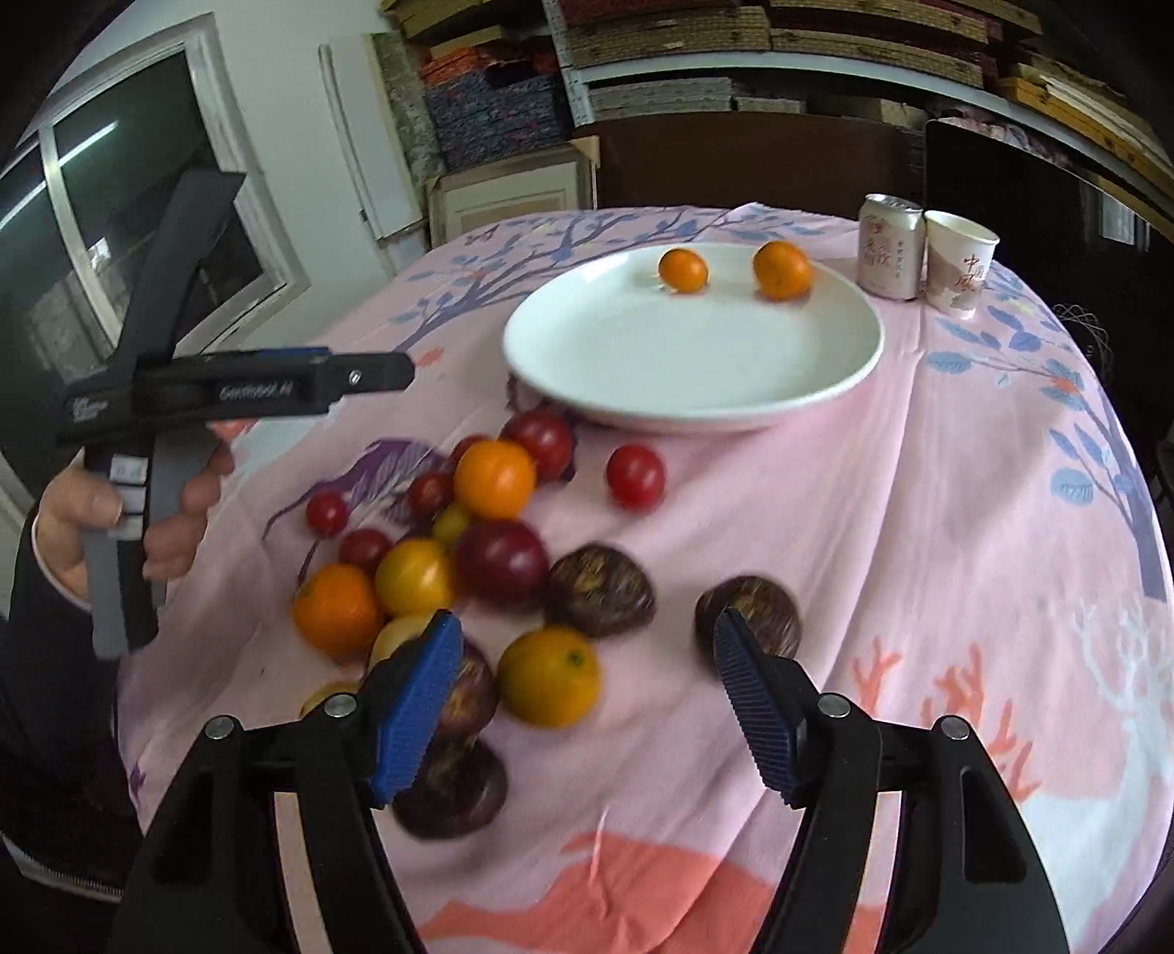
The estimated width of the dark brown fruit @ (596,591) is 41mm.
The straight-line distance between the paper cup @ (952,286) and the drink can @ (890,256) is 62mm.
Taking depth into account, the white oval plate @ (621,349) and the orange @ (548,674) are 235mm apart.
